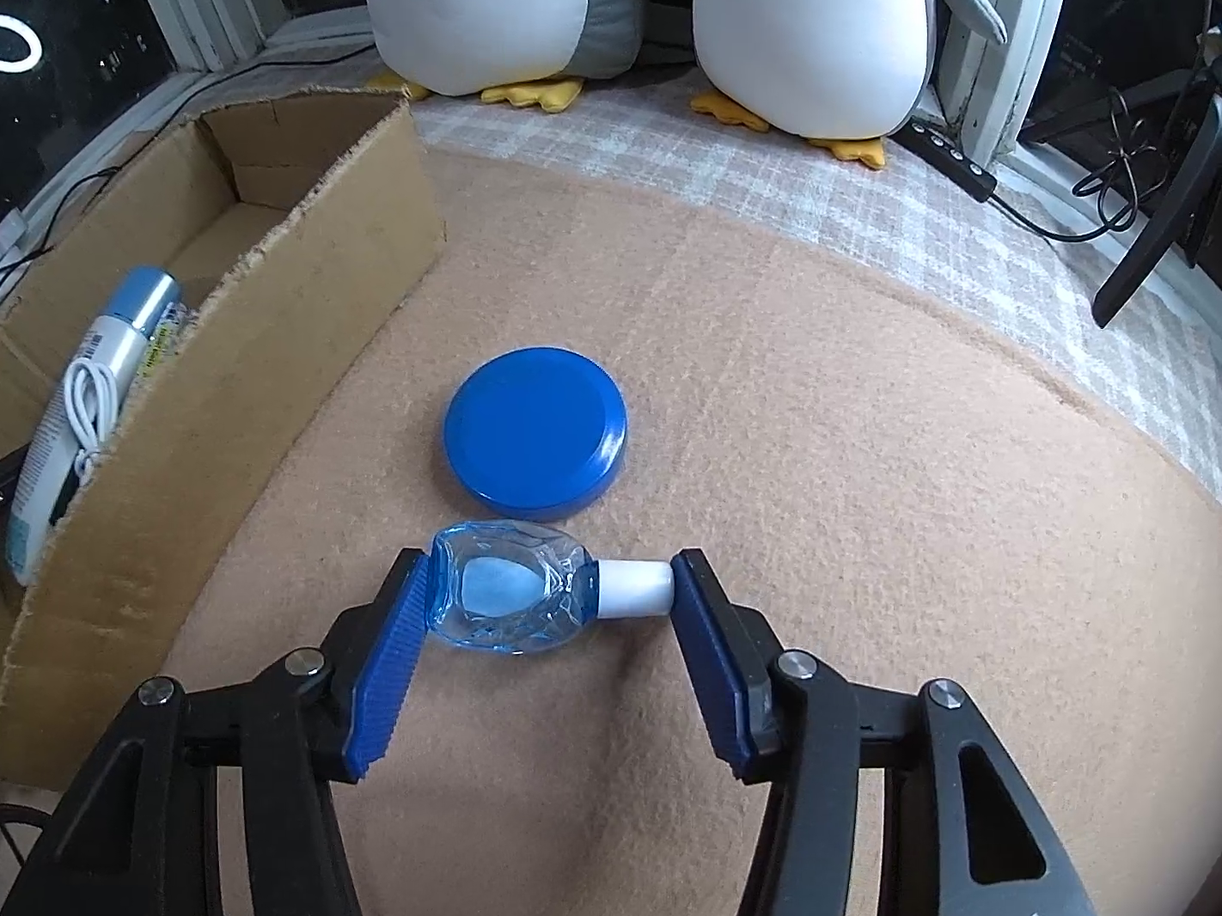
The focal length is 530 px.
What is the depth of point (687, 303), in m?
0.171
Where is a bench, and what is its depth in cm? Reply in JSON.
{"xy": [848, 386], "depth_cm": 14.9}
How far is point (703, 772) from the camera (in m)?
0.103
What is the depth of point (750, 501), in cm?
13.6
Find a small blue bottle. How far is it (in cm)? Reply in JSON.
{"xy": [513, 588], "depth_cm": 11.0}
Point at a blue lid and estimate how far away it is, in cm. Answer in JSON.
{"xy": [536, 443], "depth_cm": 13.8}
